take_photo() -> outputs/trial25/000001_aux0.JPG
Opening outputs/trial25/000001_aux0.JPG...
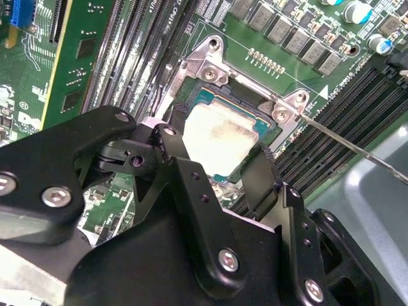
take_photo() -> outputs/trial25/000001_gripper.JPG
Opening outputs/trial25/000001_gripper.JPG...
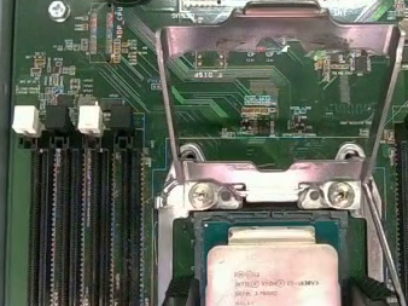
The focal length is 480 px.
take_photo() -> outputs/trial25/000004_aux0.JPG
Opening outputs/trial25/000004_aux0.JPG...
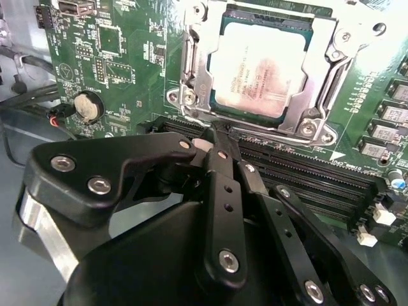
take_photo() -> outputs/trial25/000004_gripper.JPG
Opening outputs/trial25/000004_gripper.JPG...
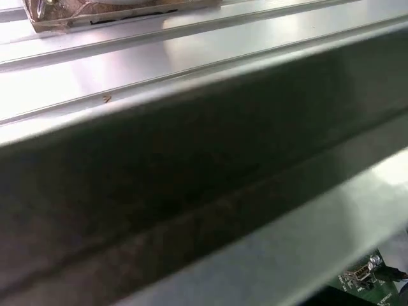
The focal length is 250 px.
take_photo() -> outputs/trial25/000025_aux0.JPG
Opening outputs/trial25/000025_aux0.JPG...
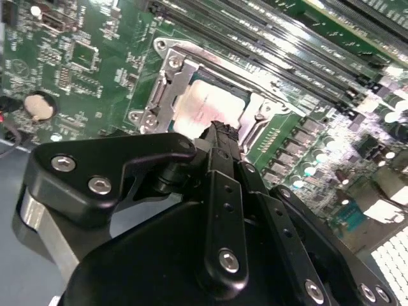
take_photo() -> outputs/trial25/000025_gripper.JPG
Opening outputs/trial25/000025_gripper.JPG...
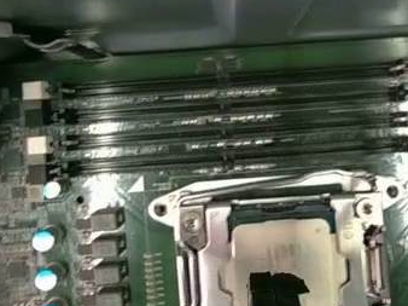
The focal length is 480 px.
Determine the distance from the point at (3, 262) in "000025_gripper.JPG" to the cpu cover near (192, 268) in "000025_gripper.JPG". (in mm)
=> Approximately 76 millimeters.
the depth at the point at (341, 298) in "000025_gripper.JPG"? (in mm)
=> Close to 189 millimeters.
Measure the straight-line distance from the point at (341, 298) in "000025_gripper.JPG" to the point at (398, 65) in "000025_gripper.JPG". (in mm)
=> approx 94 millimeters
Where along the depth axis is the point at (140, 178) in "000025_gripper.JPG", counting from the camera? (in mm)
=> I'd say 197 millimeters.
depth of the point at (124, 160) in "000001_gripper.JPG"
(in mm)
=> It's roughly 167 millimeters from the lens.
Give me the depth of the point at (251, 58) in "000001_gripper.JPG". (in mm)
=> 166 millimeters, roughly.
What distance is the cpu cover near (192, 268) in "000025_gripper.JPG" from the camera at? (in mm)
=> 193 millimeters, roughly.
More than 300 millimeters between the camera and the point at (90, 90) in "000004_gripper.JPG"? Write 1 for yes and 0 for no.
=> 0
